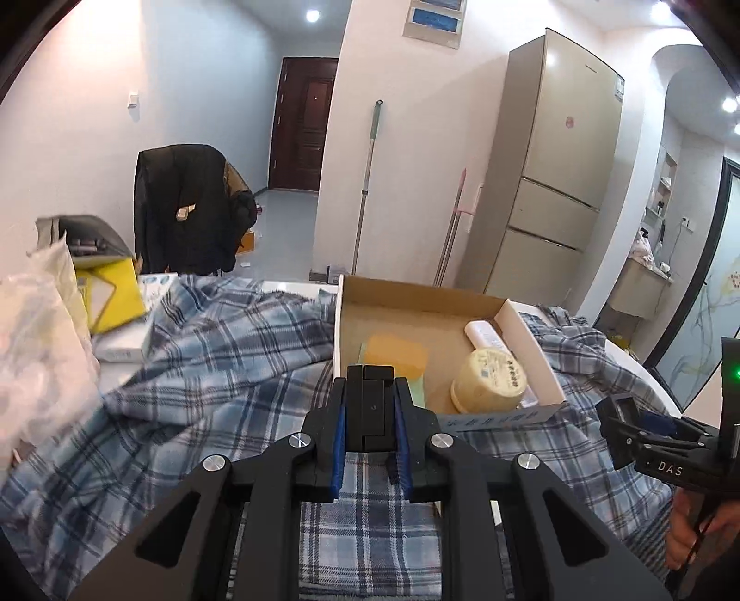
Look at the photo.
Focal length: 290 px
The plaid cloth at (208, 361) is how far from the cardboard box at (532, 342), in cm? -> 35.9cm.
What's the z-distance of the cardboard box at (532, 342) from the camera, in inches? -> 12.1in.
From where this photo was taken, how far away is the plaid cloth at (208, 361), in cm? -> 23.4cm.
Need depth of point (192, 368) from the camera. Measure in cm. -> 22.1cm.
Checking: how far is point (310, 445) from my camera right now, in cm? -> 7.3cm.
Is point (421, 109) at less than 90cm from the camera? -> Nope.
